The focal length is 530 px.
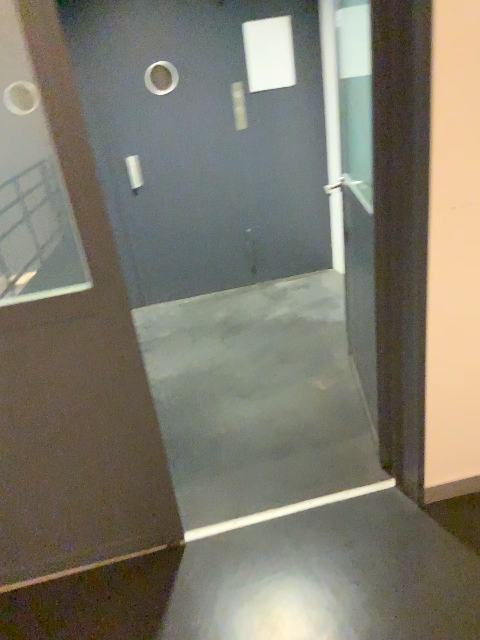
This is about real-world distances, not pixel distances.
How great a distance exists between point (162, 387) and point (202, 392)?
0.24 meters

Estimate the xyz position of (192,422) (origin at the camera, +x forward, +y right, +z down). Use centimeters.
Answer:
(261, -23, 54)

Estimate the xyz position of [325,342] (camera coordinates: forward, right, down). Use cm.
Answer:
(316, 51, 18)

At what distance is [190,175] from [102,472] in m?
2.50

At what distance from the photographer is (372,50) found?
1560 mm

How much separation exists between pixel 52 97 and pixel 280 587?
1.60 m

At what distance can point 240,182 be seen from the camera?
12.7 feet

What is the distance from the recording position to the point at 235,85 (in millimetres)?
3576

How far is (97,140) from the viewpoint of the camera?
11.7 feet

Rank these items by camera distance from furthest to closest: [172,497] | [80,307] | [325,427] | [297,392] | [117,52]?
1. [117,52]
2. [297,392]
3. [325,427]
4. [172,497]
5. [80,307]

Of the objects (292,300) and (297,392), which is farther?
(292,300)

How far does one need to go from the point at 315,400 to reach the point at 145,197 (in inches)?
78.4

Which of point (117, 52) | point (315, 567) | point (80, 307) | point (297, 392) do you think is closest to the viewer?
point (80, 307)

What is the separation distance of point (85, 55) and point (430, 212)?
2.72 meters

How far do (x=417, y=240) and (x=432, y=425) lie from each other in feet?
2.22

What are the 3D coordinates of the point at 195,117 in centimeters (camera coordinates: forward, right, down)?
(362, -30, -134)

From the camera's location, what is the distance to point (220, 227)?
3973mm

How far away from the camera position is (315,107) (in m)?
3.76

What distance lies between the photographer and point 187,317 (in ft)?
12.2

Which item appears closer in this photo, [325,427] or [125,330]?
[125,330]

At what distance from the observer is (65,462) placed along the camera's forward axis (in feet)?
5.74

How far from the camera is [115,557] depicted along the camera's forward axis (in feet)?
6.32

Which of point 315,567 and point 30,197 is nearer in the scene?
point 30,197
